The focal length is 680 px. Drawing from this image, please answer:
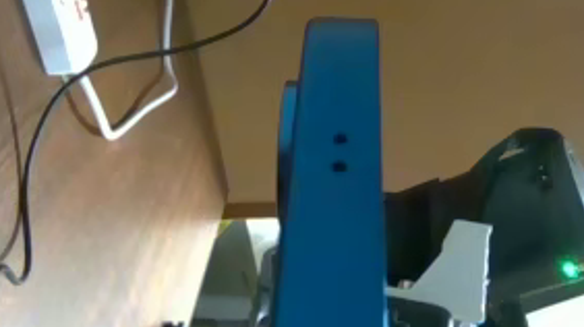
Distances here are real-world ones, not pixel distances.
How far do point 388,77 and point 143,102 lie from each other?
35.3 cm

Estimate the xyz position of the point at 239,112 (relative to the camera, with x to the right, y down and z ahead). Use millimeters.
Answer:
(-78, -78, 1025)

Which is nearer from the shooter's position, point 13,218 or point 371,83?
point 371,83

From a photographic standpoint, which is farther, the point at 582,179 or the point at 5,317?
the point at 5,317

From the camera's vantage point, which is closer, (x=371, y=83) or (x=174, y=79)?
(x=371, y=83)

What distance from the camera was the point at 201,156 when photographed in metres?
0.961

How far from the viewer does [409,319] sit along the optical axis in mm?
177

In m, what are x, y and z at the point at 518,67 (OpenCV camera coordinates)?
(0.309, -0.131, 0.888)

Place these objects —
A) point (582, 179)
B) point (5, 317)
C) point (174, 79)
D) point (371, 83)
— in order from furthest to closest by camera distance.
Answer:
1. point (174, 79)
2. point (5, 317)
3. point (582, 179)
4. point (371, 83)

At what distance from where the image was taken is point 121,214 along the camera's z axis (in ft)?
2.251

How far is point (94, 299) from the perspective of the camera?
616mm

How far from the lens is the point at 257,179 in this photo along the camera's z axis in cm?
108.6

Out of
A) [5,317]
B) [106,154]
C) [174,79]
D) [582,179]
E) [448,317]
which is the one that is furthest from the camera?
[174,79]

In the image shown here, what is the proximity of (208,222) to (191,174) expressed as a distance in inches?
3.65

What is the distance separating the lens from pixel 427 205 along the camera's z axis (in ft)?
0.985

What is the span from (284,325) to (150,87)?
73.5cm

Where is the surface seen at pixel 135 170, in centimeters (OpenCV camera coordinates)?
(-16.4, 0.7, 72.9)

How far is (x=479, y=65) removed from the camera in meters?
0.898

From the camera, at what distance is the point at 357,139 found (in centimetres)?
9.6

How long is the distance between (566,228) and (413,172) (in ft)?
2.494

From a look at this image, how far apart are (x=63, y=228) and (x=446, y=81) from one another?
0.559 meters

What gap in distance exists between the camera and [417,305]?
181 millimetres

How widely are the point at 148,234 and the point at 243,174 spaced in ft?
1.147
